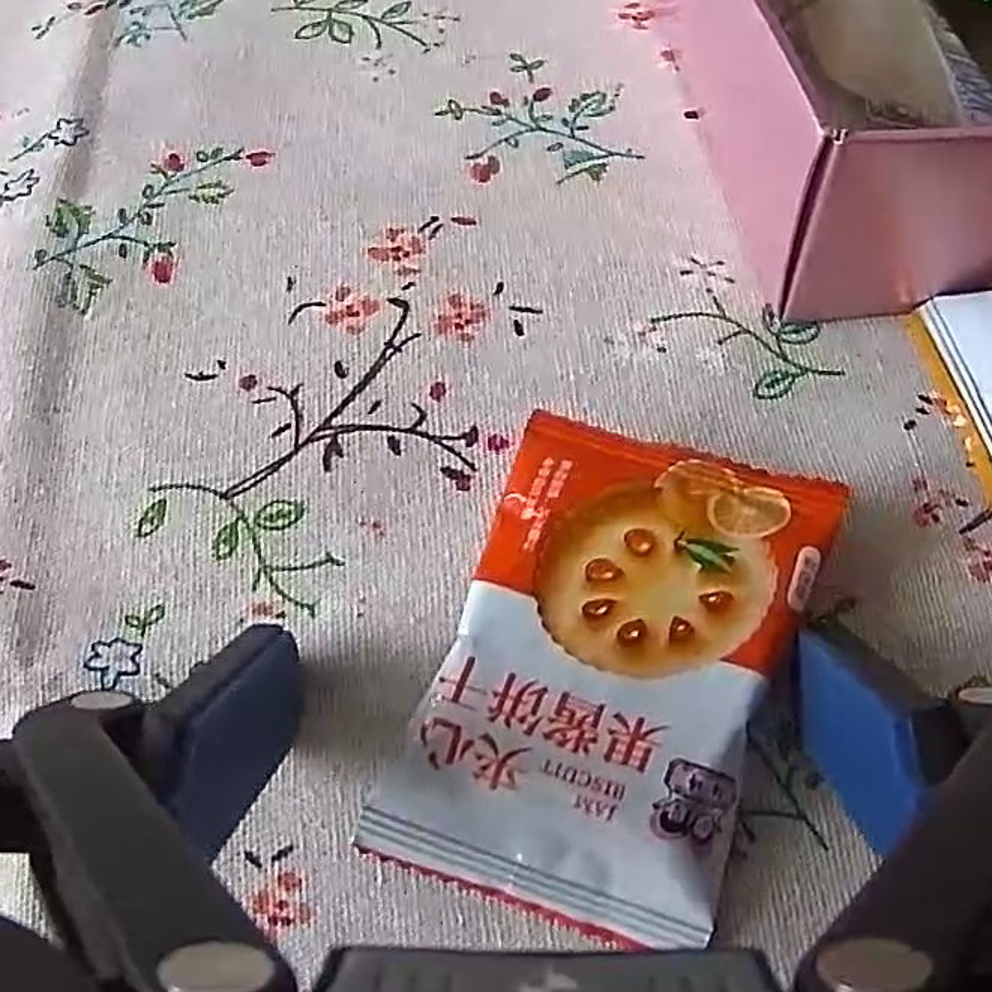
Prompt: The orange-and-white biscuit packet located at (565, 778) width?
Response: about 1.7 inches

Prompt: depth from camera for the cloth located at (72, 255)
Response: about 8.2 inches

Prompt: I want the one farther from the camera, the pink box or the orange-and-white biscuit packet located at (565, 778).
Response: the pink box

